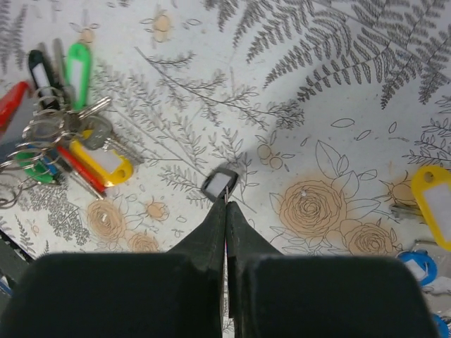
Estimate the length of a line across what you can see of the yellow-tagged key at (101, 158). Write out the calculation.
True size ≈ 2.2 cm
Opposite edges: (90, 170), (109, 150)
Size in the image = √((109 − 90)² + (170 − 150)²) = 28 px
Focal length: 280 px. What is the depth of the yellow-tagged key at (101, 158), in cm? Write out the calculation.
Distance = focal length × true size ÷ size in the image = 280 × 2.2 ÷ 28 = 22.0 cm
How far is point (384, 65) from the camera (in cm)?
14.4
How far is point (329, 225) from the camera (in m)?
0.177
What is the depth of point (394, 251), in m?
0.168
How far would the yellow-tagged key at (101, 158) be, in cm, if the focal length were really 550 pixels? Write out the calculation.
Distance = focal length × true size ÷ size in the image = 550 × 2.2 ÷ 28 = 43.2 cm
